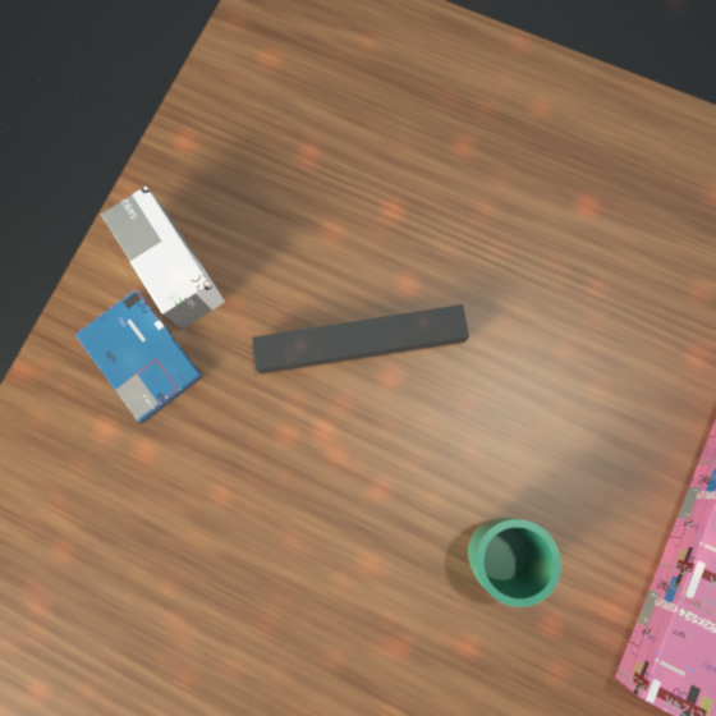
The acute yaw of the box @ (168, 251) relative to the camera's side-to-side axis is 56°.
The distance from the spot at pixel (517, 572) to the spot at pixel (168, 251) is 28.5 cm.
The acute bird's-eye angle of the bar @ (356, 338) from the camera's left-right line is 9°.
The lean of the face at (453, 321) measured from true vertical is 90°.
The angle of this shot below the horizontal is 79°.
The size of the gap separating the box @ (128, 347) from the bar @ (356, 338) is 3.6 cm.
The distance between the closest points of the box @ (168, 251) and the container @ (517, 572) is 21.3 cm.
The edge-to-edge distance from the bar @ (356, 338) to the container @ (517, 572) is 11.0 cm.
